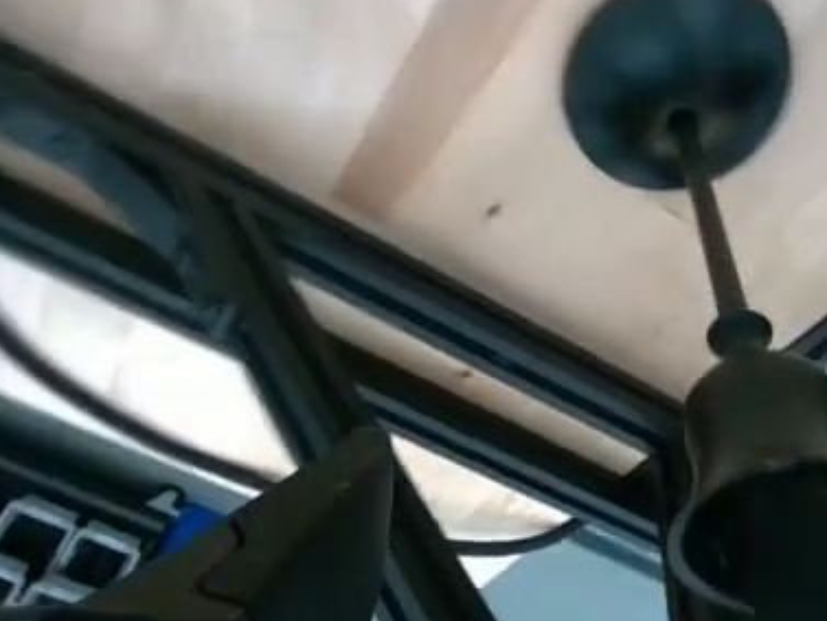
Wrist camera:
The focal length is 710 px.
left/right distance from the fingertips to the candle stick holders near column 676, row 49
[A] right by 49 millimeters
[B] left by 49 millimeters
A
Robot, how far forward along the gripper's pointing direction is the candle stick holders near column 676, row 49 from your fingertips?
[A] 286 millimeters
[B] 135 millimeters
B
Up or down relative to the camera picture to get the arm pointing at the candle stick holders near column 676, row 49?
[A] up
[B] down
A
